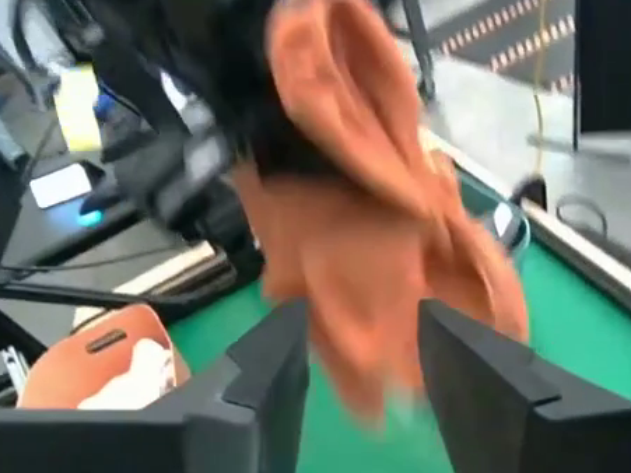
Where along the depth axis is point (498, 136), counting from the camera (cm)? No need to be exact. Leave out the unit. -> 232
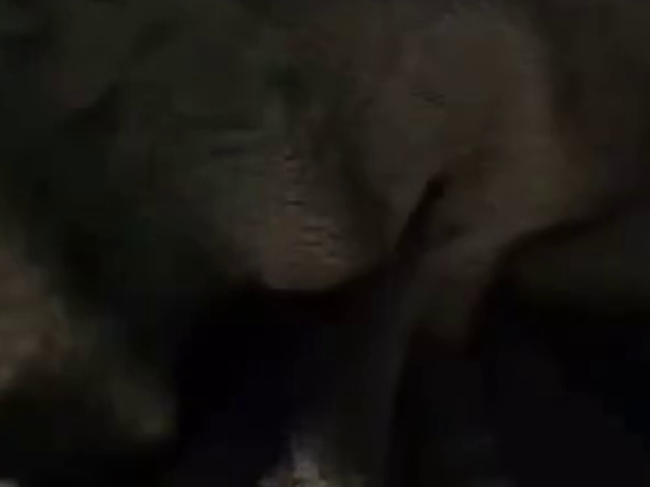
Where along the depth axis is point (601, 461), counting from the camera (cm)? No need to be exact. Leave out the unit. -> 7
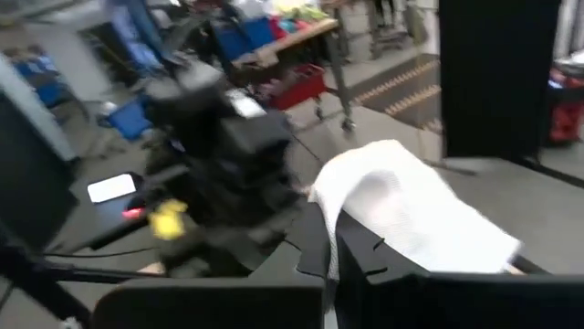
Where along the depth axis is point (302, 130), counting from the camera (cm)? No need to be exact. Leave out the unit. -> 331
